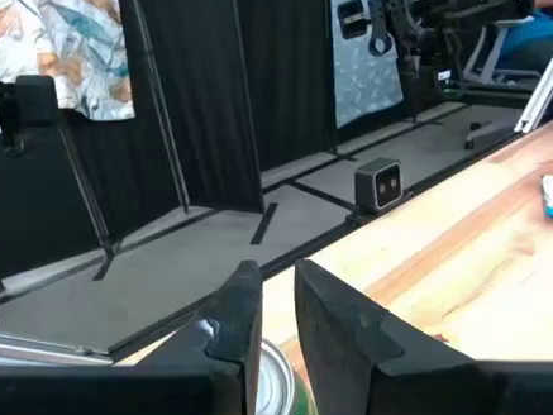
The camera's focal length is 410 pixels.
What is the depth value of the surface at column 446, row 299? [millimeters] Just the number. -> 330
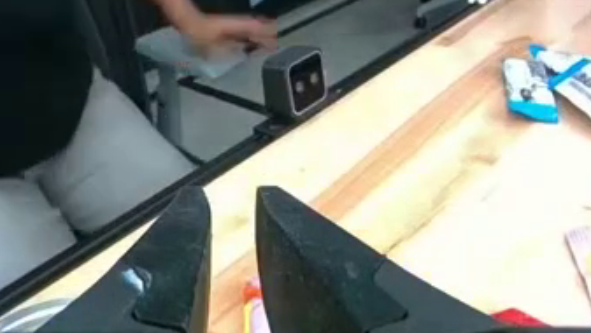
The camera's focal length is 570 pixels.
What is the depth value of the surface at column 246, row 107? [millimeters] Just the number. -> 2390
